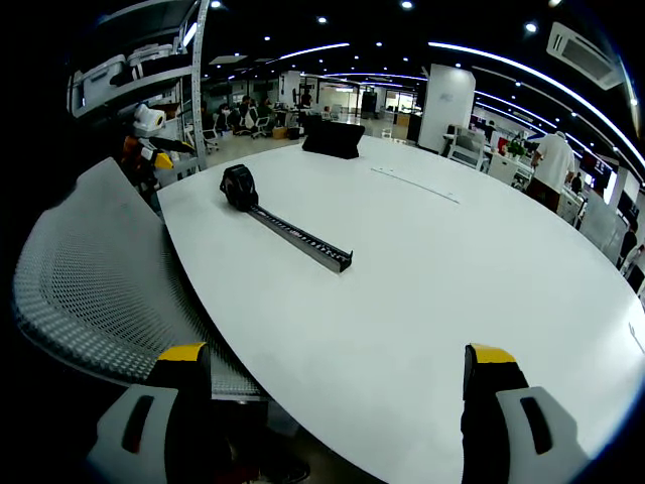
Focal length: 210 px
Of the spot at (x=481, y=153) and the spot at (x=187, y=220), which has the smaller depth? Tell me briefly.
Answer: That's the spot at (x=187, y=220).
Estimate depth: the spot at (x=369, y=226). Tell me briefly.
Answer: Somewhere near 38.7 cm.
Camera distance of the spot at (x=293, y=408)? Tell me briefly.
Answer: It's roughly 15.1 cm from the lens.
